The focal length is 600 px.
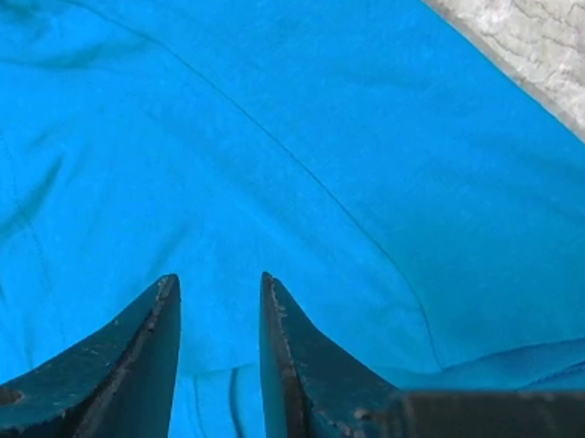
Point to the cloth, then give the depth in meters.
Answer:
(123, 86), 0.226 meters

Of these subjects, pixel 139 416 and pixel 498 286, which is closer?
pixel 139 416

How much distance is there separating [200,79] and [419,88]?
7.8 cm

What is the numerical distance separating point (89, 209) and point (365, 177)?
0.377 feet

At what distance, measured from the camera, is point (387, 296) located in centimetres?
22.0

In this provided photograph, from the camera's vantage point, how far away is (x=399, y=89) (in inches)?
7.96

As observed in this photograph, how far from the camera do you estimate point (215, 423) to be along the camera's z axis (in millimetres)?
251

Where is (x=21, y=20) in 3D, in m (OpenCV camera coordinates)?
(-0.109, -0.080, 0.230)

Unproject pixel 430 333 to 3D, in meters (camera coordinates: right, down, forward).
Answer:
(0.049, 0.041, 0.219)

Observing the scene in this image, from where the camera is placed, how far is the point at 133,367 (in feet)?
0.29

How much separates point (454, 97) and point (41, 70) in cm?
15.9

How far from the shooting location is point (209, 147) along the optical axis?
0.22 metres

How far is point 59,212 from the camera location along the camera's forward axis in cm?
24.7

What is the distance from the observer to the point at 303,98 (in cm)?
21.1

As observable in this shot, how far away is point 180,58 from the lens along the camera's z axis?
8.58 inches

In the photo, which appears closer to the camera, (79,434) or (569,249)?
(79,434)

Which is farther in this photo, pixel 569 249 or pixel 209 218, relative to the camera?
pixel 209 218

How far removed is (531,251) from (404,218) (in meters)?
0.04
